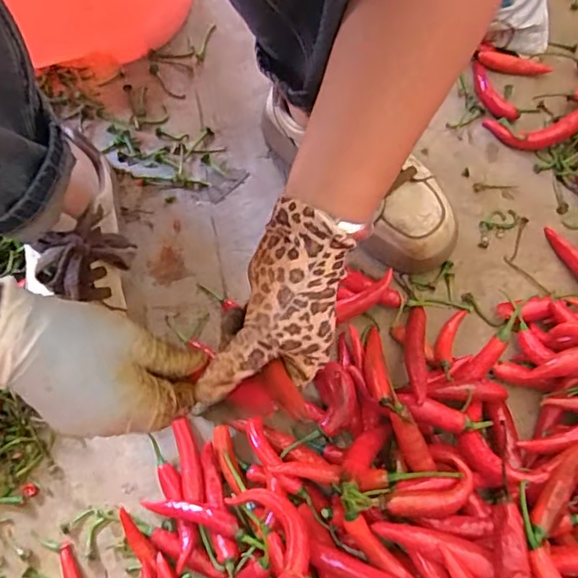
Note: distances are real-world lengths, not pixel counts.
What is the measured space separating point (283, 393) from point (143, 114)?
437 millimetres

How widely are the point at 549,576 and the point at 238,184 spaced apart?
454 mm

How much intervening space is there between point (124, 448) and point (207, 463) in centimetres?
8.4

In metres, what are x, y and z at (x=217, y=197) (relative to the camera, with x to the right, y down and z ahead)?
(-0.078, -0.100, 0.591)

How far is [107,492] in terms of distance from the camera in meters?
0.490

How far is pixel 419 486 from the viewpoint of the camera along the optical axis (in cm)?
41.5

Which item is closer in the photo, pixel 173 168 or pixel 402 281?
pixel 402 281

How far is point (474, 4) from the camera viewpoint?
0.285 m

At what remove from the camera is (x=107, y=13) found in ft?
1.985

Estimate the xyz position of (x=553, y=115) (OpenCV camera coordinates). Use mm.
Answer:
(298, -196, 604)

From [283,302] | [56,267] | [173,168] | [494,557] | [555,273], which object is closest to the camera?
[283,302]

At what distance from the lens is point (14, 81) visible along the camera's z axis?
0.319m

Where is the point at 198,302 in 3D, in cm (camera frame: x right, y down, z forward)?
(-9.2, 1.4, 55.1)

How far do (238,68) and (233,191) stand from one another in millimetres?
167

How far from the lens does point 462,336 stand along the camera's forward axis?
54.5cm

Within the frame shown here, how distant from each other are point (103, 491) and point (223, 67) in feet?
1.593

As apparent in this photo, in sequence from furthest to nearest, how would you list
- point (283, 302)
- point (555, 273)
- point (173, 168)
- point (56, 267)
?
point (173, 168) → point (555, 273) → point (56, 267) → point (283, 302)

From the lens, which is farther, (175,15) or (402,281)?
(175,15)

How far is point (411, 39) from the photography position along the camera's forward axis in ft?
0.965

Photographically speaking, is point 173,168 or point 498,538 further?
point 173,168

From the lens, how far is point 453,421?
1.447 feet

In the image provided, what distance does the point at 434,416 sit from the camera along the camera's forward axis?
441 millimetres

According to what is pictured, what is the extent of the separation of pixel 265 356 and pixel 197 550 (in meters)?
0.234
